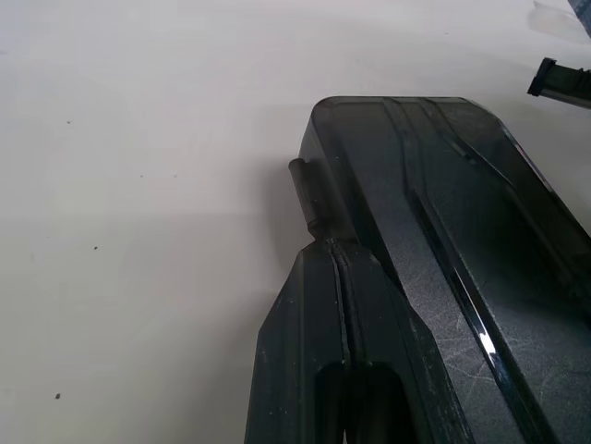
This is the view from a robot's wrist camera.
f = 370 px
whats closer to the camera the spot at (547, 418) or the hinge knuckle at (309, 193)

The spot at (547, 418).

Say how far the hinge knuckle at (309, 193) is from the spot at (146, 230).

5.0 cm.

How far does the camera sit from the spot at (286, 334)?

6.1 cm.

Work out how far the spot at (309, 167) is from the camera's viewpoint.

11.7 cm.

